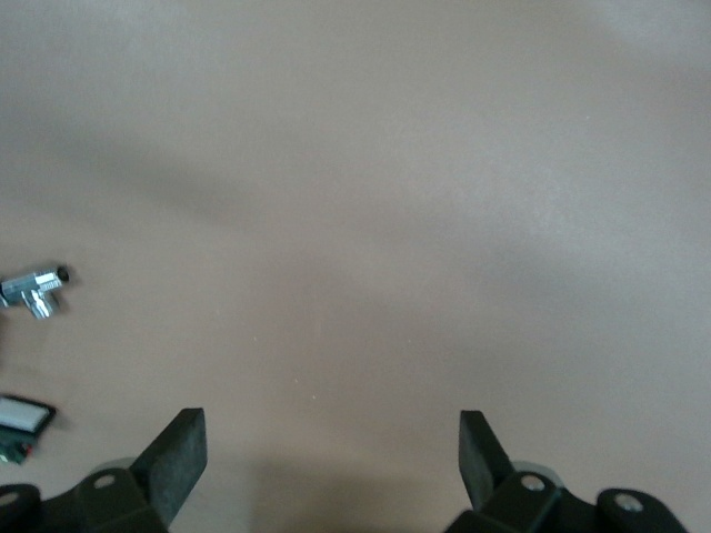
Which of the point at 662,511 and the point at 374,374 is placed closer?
the point at 662,511

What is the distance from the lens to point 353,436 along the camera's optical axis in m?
0.449

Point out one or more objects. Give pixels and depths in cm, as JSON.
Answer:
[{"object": "metal fitting", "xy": [32, 291], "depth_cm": 34.6}]

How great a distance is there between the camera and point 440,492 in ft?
1.604

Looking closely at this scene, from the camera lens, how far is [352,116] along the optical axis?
0.347 m

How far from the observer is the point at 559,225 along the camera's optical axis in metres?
0.397

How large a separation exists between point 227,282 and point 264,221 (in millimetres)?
65

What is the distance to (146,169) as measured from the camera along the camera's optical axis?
13.49 inches

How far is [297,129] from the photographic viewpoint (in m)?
0.345

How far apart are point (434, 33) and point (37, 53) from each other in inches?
11.58

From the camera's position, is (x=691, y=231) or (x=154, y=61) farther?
(x=691, y=231)

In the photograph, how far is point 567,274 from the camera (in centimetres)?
41.5

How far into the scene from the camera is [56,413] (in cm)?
40.3

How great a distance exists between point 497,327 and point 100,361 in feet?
1.233

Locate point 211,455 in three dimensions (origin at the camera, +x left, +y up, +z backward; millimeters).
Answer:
(151, -189, -437)

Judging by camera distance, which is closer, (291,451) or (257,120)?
(257,120)

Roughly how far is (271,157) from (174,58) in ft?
0.325

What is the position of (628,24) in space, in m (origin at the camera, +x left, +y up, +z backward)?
(-0.218, 0.200, -0.346)
